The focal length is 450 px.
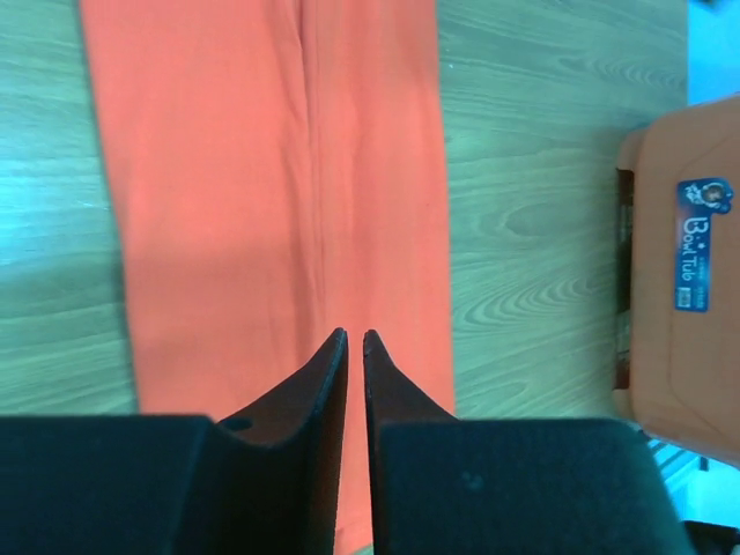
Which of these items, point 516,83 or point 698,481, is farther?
point 698,481

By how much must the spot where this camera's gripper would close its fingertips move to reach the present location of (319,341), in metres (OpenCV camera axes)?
(-0.027, 0.018, 0.132)

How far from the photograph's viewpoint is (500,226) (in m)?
0.373

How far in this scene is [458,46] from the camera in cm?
33.7

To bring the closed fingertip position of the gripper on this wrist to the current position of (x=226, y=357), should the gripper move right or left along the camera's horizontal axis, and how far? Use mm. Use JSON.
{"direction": "left", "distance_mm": 74}

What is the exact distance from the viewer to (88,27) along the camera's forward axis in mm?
203

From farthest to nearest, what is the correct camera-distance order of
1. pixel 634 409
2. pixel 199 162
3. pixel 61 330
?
pixel 634 409
pixel 199 162
pixel 61 330

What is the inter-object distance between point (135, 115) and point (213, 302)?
0.099m

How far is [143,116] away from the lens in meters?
0.218

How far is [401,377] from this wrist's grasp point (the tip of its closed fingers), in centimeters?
5.0

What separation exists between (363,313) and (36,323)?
0.575ft

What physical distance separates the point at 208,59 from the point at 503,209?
9.70 inches

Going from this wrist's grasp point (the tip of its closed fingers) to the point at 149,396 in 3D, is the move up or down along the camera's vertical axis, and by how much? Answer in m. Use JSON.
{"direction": "down", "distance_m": 0.038}

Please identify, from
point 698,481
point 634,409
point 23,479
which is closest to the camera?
point 23,479

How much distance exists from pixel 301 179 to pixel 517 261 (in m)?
0.210

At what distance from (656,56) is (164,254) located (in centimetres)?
57.3

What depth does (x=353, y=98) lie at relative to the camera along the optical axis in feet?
0.941

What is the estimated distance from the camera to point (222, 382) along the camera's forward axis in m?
0.247

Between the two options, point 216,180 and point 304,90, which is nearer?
point 216,180

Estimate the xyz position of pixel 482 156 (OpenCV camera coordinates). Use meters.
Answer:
(0.087, -0.100, 0.357)

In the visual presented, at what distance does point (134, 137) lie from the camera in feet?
0.710

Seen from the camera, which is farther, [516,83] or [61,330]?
[516,83]

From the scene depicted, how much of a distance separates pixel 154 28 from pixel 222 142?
0.198 feet

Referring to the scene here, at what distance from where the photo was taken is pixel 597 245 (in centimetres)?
46.0

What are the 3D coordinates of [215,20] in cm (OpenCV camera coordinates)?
(-8.3, -13.8, 23.5)

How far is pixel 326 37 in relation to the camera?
0.274 meters

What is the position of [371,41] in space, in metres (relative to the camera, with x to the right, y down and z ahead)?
(-0.001, -0.158, 0.293)
